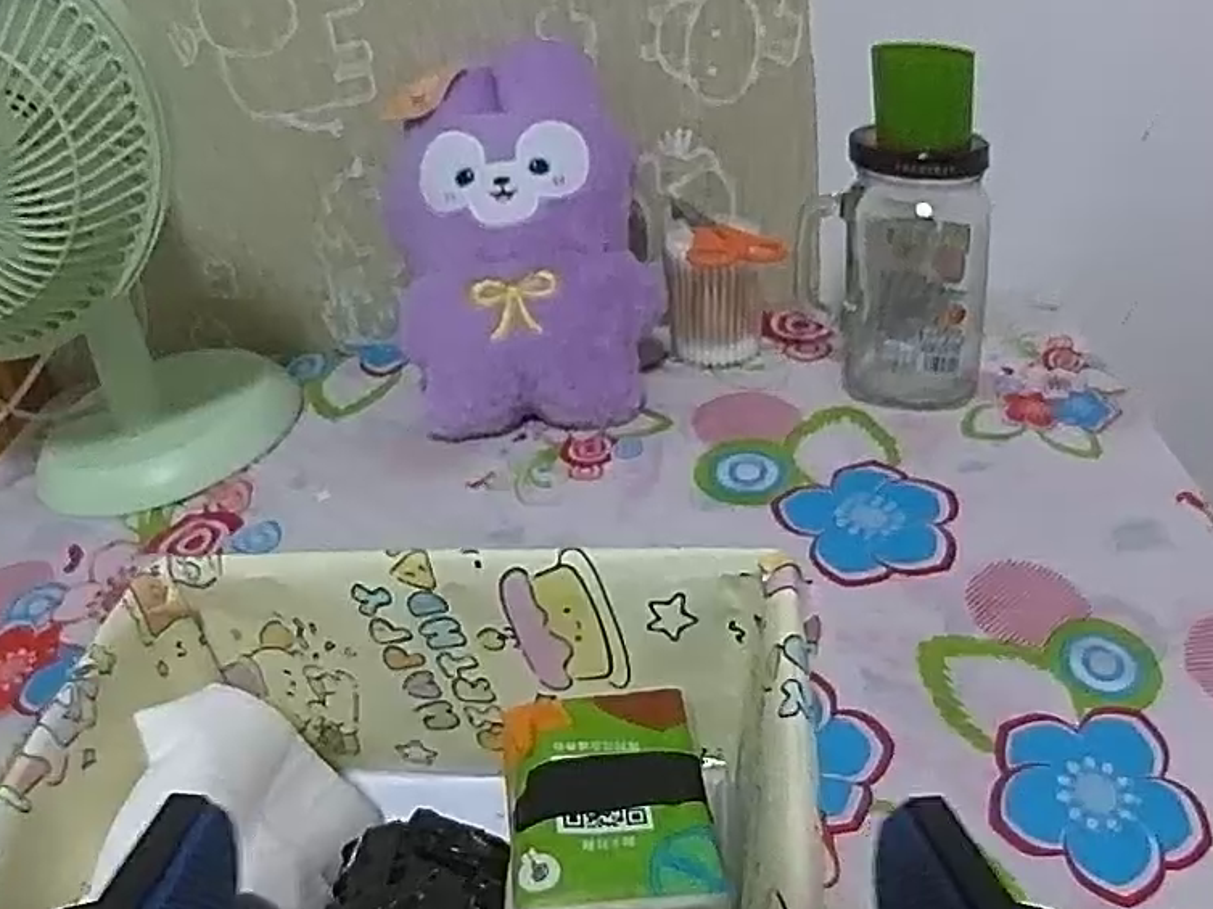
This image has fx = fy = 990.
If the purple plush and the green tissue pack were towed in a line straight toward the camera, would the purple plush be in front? No.
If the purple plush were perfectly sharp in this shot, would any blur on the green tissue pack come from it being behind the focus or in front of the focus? In front of the focus.
